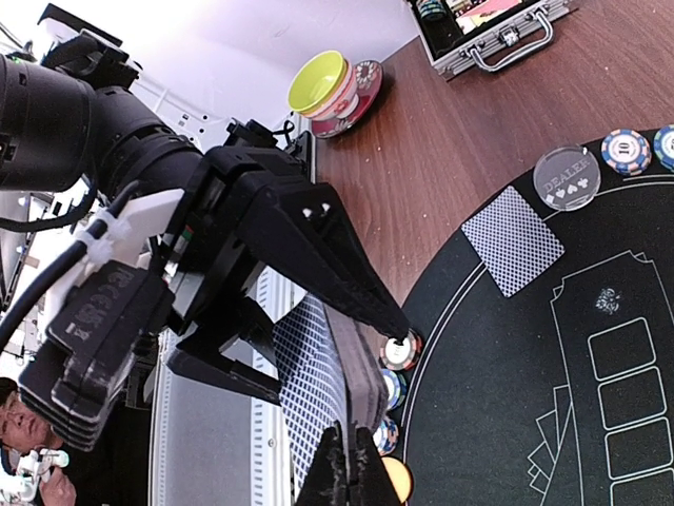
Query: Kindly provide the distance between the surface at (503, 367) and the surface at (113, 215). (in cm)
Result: Roughly 26.7 cm in a straight line.
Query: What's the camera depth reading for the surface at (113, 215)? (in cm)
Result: I'd say 9.5 cm.
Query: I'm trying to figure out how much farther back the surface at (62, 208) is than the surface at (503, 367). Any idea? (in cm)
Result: By about 16.7 cm.
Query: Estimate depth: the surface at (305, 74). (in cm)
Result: 51.9 cm from the camera.
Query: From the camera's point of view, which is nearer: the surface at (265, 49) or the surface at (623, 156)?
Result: The surface at (623, 156), it seems.
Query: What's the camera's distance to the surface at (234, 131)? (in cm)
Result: Somewhere near 45.5 cm.
